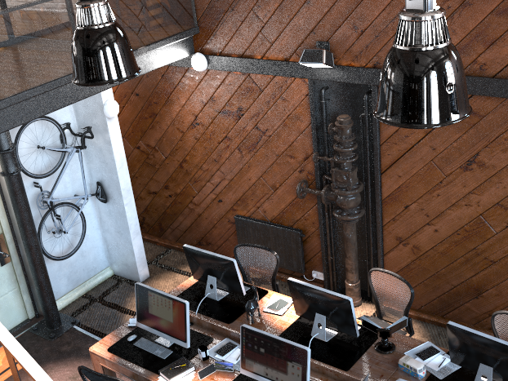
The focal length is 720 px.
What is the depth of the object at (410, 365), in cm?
635.6
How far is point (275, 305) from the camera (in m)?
7.459
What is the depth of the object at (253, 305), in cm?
730.1
